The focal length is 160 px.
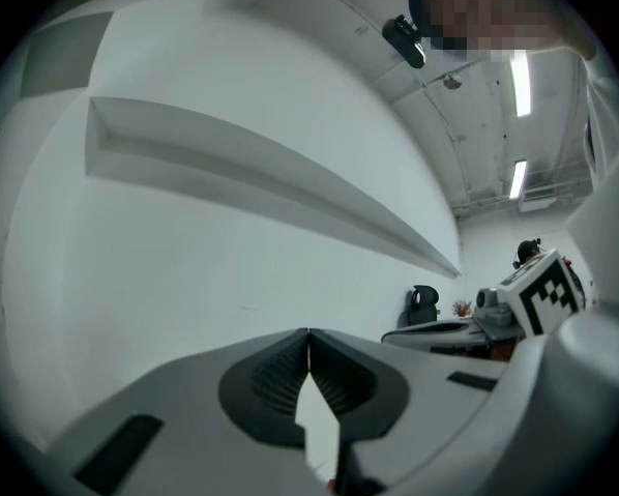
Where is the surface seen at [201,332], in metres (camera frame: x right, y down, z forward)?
(-0.284, 0.220, 0.330)

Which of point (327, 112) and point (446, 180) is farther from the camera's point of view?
point (446, 180)

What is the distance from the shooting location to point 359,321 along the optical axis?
67.1cm

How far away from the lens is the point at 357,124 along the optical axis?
649 millimetres

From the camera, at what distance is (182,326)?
306 millimetres

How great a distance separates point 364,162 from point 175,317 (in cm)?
84.4

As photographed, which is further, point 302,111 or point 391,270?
point 391,270

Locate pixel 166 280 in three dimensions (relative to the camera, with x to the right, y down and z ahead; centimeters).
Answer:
(-35.7, 7.7, 30.5)

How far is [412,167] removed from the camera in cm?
110.8

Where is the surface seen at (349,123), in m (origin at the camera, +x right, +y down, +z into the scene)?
(0.181, -0.575, 0.603)

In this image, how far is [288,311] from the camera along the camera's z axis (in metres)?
0.483

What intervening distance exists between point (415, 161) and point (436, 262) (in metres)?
1.253

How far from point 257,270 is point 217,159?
0.370 m

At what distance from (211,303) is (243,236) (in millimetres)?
208

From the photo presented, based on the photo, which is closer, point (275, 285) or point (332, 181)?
point (275, 285)

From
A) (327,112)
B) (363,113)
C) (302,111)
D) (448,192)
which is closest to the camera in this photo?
(302,111)

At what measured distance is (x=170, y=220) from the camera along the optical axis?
12.88 inches

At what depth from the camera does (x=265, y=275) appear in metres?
0.459

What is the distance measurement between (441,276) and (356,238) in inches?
78.87

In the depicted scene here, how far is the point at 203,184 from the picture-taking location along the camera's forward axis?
386mm

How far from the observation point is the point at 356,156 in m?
0.570

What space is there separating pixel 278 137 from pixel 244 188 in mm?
188

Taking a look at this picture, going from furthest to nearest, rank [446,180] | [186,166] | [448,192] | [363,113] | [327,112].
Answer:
[448,192]
[446,180]
[363,113]
[327,112]
[186,166]
